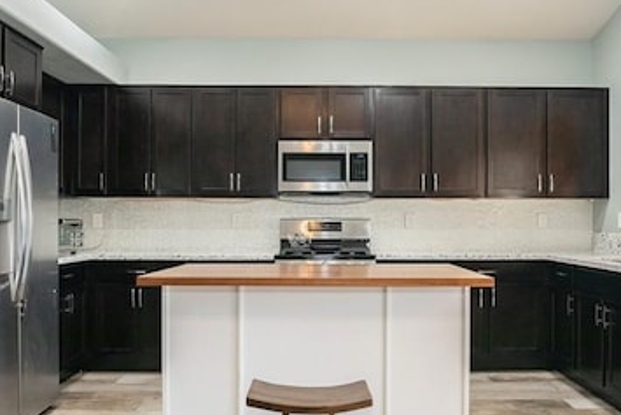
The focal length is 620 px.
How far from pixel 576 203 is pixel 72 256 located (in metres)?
4.03

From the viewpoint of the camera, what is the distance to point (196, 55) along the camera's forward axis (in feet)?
17.1

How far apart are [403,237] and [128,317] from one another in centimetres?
228

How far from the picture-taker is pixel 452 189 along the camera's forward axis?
16.1ft

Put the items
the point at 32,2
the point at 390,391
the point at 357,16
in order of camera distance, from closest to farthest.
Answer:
1. the point at 390,391
2. the point at 32,2
3. the point at 357,16

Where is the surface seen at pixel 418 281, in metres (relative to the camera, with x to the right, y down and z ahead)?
(0.46, 0.31, 2.58)

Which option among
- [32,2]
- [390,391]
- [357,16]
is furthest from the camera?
[357,16]

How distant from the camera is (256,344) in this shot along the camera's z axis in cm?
282

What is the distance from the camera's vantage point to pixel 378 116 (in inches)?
194

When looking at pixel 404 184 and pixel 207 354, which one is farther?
pixel 404 184

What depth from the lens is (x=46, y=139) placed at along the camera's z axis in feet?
12.1

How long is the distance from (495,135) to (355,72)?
1255mm

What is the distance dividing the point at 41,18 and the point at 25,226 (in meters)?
1.24

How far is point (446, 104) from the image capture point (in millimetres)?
4910

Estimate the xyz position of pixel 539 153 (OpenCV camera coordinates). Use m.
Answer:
(1.85, -0.44, 4.90)

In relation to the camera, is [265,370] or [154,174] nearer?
[265,370]

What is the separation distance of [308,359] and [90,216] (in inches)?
125

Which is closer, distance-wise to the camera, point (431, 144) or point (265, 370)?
point (265, 370)

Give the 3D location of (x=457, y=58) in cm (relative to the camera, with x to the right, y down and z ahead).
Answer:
(123, -124, 512)

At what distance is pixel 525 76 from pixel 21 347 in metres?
4.18

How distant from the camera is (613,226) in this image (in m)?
4.74

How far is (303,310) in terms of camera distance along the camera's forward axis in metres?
2.82

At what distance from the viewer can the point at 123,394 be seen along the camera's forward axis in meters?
4.15
